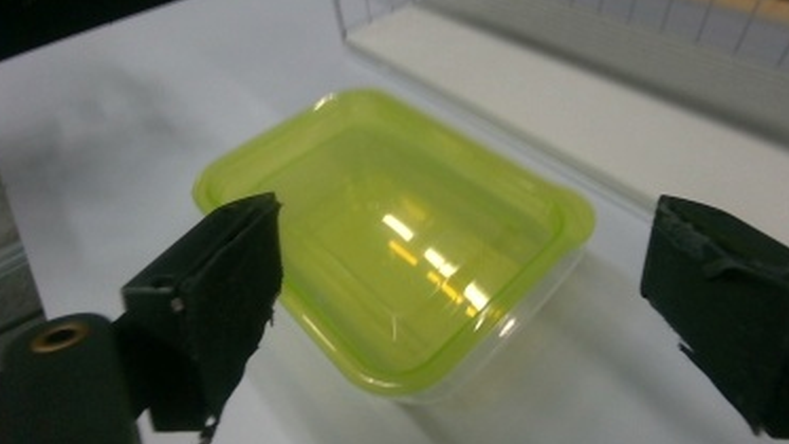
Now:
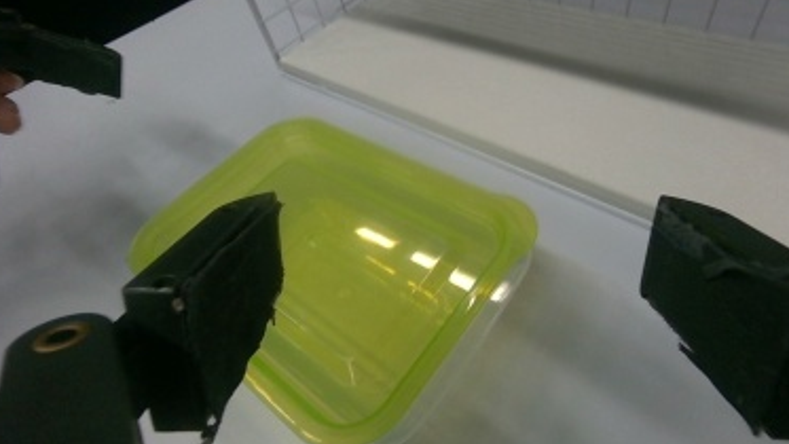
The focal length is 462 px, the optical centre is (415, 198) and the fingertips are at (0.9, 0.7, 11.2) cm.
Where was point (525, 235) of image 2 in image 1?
[582, 228]
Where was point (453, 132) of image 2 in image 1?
[510, 126]
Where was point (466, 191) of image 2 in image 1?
[527, 178]
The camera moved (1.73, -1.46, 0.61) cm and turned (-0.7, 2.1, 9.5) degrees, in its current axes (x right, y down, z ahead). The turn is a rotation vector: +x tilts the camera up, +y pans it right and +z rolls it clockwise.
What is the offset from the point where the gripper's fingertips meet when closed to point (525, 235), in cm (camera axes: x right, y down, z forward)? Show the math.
Same point in image 1: (582, 228)
Lens distortion: small
With the camera's turn undone = (582, 228) rotated by (0.7, -2.1, -9.5) degrees = (565, 196)
Disparity in x = 565 - 525 = 40 px
Pixels from centre = 565 - 415 = 150 px
Depth = (focal length * move right - pixels from centre * move ahead) / disparity = (462 * 1.73 - 150 * 0.61) / 40 = (799.26 - 91.5) / 40 = 707.76 / 40 = 17.7 cm
Right of the camera = (x - centre x) * depth / focal length = (525 - 415) * 17.7 / 462 = 4.2 cm
Down from the camera = (y - centre y) * depth / focal length = (235 - 198) * 17.7 / 462 = 1.4 cm
From the fingertips = (right, down, depth) - fingertips = (4.2, 1.4, 17.7) - (0.9, 0.7, 11.2) = (3.3, 0.7, 6.5) cm
Would the fingertips close on that exact spot? no
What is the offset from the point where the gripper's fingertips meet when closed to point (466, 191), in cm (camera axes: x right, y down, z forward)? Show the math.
Same point in image 1: (527, 178)
Lens distortion: small
With the camera's turn undone = (527, 178) rotated by (0.7, -2.1, -9.5) degrees = (504, 156)
Disparity in x = 504 - 466 = 38 px
Pixels from centre = 504 - 415 = 89 px
Depth = (focal length * move right - pixels from centre * move ahead) / disparity = (462 * 1.73 - 89 * 0.61) / 38 = (799.26 - 54.29) / 38 = 744.97 / 38 = 19.6 cm
Right of the camera = (x - centre x) * depth / focal length = (466 - 415) * 19.6 / 462 = 2.2 cm
Down from the camera = (y - centre y) * depth / focal length = (191 - 198) * 19.6 / 462 = -0.3 cm
From the fingertips = (right, down, depth) - fingertips = (2.2, -0.3, 19.6) - (0.9, 0.7, 11.2) = (1.3, -1.0, 8.4) cm
Would the fingertips close on that exact spot? no
